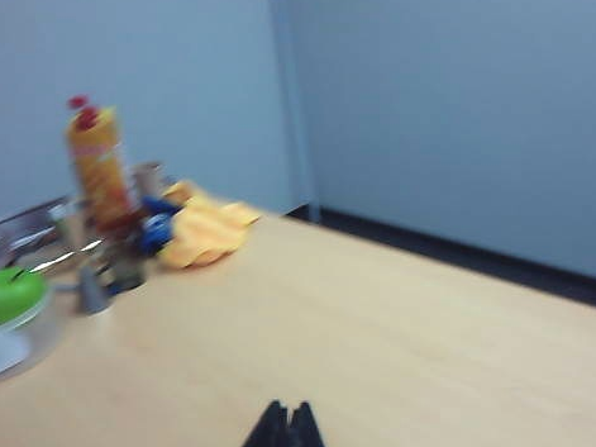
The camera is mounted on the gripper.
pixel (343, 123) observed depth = 2.68 m
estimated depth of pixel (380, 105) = 2.48 m
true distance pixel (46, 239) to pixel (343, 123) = 1.80 m
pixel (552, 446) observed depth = 0.53 m
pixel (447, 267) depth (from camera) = 0.85 m
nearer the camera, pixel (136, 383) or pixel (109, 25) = pixel (136, 383)
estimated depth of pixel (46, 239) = 1.08 m
